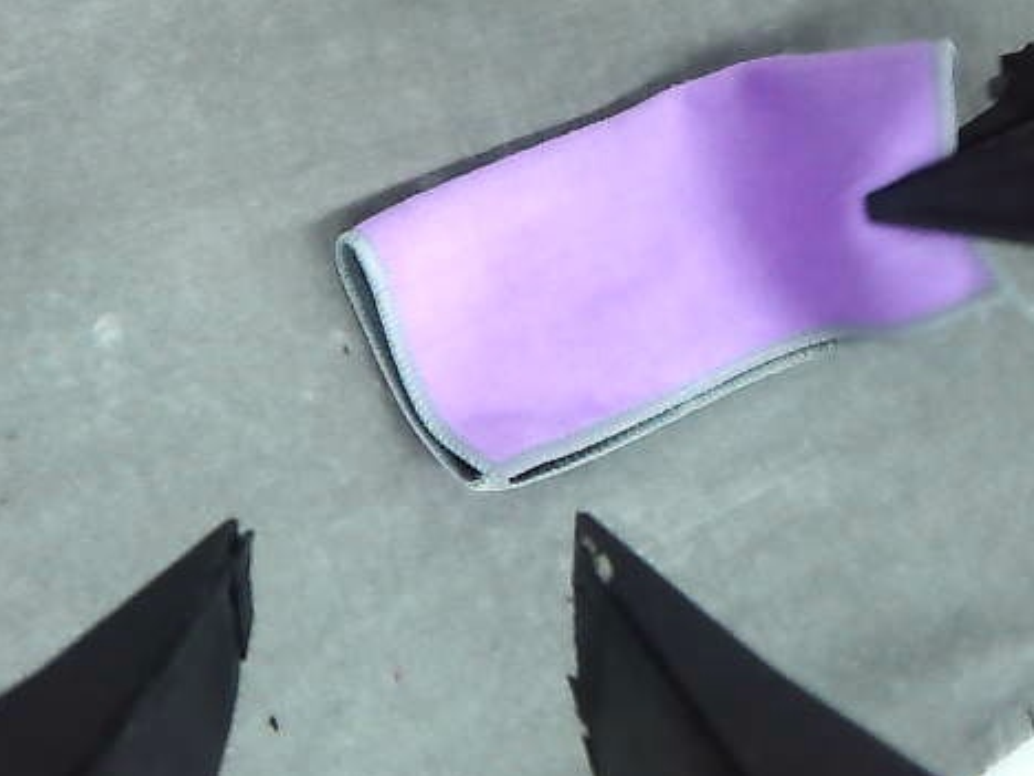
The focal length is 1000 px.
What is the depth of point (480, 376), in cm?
34.8
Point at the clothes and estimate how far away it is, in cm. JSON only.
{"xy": [646, 270], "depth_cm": 37.7}
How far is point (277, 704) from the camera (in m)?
0.33
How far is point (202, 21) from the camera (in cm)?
35.3
